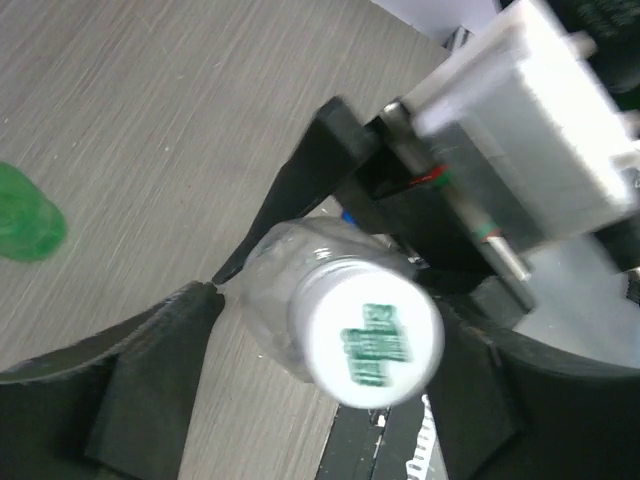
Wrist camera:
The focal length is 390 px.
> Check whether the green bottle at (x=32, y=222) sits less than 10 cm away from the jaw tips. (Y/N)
N
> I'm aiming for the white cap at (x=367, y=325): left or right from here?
right
